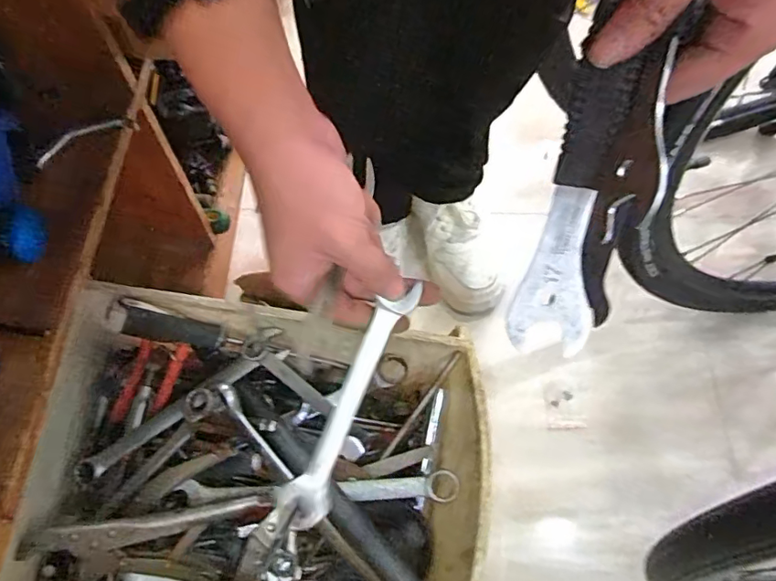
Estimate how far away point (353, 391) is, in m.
0.337
